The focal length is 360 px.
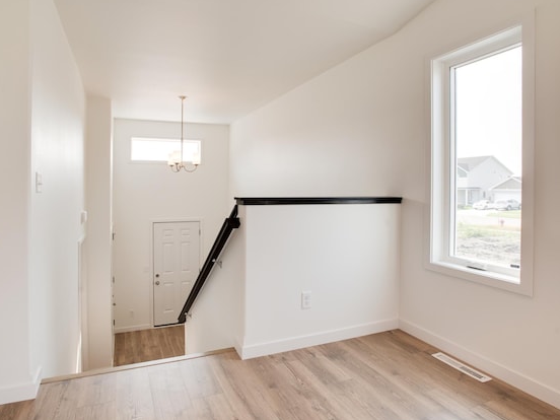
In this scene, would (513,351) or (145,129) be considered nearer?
(513,351)

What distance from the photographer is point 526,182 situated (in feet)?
7.01

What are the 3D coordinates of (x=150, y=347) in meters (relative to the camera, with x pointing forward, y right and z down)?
(6.29, -2.30, 2.44)

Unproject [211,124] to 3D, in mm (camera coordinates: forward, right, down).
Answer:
(7343, -1411, -1756)

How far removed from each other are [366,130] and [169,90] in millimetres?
2750

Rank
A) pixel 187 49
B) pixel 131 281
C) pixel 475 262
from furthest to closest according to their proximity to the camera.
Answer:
pixel 131 281 → pixel 187 49 → pixel 475 262

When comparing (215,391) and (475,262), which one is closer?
(215,391)

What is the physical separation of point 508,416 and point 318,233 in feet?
4.85

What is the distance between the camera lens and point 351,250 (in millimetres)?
2828

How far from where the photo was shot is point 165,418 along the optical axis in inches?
70.5

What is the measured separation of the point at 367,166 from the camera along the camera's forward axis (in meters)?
3.43

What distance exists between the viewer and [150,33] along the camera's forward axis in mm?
3036

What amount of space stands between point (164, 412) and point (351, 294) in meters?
1.57

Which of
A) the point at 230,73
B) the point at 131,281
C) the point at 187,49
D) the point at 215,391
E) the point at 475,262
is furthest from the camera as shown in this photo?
the point at 131,281

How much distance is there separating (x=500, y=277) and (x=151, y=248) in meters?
6.05

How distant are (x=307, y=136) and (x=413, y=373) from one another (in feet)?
9.70

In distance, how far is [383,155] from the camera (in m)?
3.21

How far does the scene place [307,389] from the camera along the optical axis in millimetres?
2107

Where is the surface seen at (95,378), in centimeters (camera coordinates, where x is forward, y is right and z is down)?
(212, -111, 102)

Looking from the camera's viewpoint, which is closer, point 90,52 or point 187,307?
point 90,52

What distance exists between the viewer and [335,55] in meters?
3.60

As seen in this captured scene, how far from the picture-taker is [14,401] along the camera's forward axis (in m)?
1.87

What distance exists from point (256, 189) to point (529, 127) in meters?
4.40
